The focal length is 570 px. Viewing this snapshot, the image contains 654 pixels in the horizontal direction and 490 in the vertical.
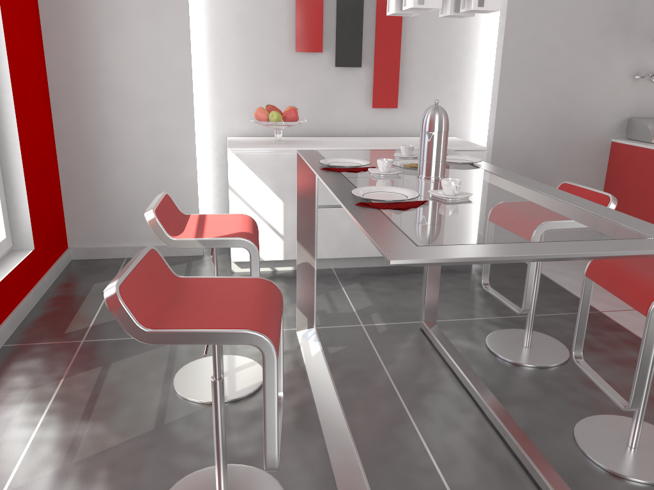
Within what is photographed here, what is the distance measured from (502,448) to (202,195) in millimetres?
3024

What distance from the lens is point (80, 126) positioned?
12.9 feet

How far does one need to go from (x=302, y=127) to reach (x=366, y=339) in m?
2.01

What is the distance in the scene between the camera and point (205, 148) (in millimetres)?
4329

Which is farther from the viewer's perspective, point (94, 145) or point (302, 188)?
point (94, 145)

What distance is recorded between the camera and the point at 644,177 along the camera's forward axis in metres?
4.29

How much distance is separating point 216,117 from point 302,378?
2387mm

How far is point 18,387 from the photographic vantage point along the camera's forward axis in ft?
8.30

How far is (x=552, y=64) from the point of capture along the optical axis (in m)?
4.37

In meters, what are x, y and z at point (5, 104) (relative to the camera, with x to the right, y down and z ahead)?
(-1.82, -0.80, 3.20)

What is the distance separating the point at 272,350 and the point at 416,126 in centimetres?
343

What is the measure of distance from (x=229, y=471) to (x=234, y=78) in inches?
119

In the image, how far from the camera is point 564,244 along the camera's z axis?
134 cm

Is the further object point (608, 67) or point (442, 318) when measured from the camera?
point (608, 67)

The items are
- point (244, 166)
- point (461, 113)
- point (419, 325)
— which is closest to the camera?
point (419, 325)

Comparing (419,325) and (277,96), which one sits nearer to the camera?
(419,325)

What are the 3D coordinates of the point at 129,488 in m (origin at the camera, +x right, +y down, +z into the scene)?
(-0.67, 0.83, 1.94)

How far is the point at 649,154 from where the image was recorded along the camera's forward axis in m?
4.23

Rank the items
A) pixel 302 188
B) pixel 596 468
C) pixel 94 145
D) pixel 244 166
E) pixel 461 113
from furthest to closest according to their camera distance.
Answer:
pixel 461 113 > pixel 94 145 > pixel 244 166 > pixel 302 188 > pixel 596 468

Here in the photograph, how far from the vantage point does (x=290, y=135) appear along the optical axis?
4.41 meters

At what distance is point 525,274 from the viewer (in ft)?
13.3

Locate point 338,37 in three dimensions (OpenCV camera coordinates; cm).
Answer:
(9, -154, 420)

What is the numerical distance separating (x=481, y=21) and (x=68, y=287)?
3578mm
